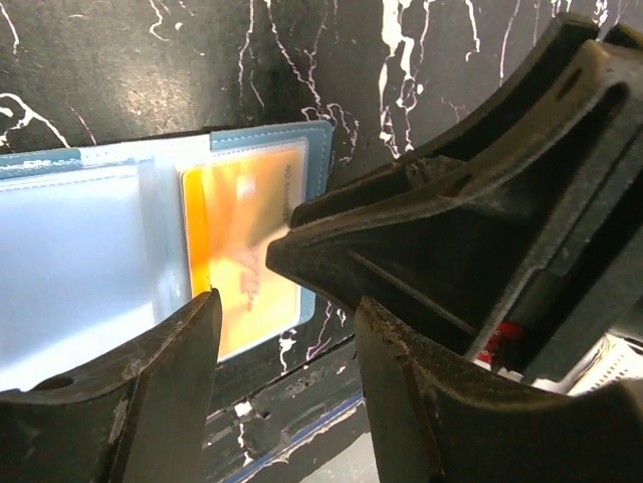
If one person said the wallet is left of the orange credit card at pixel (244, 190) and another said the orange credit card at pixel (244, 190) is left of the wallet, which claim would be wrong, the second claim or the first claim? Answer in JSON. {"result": "the second claim"}
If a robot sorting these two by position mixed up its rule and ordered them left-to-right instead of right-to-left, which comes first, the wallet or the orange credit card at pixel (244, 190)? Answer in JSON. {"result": "the wallet"}
